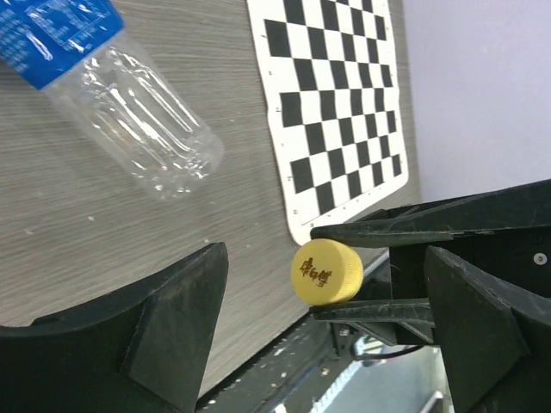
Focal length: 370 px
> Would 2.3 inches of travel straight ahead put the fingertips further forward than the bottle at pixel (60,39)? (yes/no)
no
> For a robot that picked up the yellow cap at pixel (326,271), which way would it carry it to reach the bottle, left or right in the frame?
left
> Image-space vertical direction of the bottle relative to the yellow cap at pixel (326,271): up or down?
up
